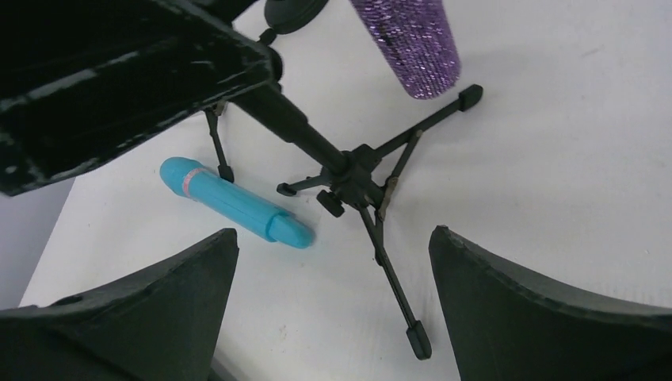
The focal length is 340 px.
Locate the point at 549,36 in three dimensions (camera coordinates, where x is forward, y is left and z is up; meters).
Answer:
(0.250, -0.162, 0.115)

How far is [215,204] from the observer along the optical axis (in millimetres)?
344

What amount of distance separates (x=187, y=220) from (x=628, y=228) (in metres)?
0.415

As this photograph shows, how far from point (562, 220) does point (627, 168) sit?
0.151 ft

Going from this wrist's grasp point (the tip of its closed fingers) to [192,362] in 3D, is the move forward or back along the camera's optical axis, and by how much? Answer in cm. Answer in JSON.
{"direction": "back", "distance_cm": 4.8}

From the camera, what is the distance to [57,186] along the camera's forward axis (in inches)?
27.71

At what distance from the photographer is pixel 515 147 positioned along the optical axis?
0.773 feet

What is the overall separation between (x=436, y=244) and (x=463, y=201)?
0.117 m

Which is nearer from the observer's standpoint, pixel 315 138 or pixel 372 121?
pixel 315 138

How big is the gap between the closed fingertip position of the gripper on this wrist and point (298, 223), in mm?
159

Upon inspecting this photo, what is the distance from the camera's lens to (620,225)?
0.188 metres

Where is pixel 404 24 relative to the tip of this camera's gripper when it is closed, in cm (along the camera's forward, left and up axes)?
(0.9, -3.5, 9.6)

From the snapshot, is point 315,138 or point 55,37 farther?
point 315,138

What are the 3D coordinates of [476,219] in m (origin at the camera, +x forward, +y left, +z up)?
(0.232, -0.099, -0.019)

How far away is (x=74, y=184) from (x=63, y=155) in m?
0.711

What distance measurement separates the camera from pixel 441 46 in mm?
173

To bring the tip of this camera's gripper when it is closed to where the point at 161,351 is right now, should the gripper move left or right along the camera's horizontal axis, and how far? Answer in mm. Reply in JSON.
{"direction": "left", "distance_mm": 41}

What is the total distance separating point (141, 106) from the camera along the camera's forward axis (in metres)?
0.106

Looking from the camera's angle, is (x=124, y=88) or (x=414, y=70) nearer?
(x=124, y=88)

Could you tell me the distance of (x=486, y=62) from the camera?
0.891 feet

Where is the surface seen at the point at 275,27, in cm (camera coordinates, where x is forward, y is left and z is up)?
(44.4, 7.5, 21.5)

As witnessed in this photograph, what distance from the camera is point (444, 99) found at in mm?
280

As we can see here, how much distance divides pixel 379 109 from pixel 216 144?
20.5cm

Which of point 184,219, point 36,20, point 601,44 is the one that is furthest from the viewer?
point 184,219

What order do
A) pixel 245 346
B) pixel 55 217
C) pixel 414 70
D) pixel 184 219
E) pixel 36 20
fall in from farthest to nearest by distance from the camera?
1. pixel 55 217
2. pixel 184 219
3. pixel 245 346
4. pixel 414 70
5. pixel 36 20

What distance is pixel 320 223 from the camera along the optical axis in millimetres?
304

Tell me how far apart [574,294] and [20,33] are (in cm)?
14.4
